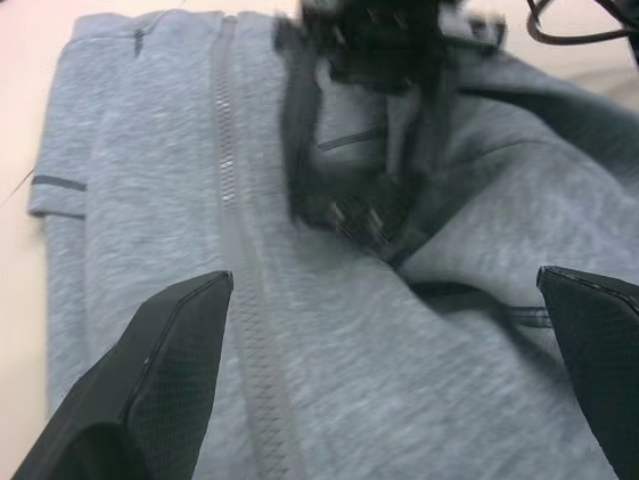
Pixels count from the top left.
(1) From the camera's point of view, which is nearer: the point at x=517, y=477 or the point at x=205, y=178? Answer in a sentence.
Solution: Of the point at x=517, y=477 and the point at x=205, y=178, the camera is closer to the point at x=517, y=477.
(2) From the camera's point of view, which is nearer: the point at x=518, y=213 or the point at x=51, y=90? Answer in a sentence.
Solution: Of the point at x=518, y=213 and the point at x=51, y=90, the camera is closer to the point at x=518, y=213.
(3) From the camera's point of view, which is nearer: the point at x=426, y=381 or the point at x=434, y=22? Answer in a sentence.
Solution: Of the point at x=426, y=381 and the point at x=434, y=22, the camera is closer to the point at x=426, y=381.
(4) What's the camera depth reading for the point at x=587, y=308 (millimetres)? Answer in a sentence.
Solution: Looking through the camera, the point at x=587, y=308 is about 81 mm away.
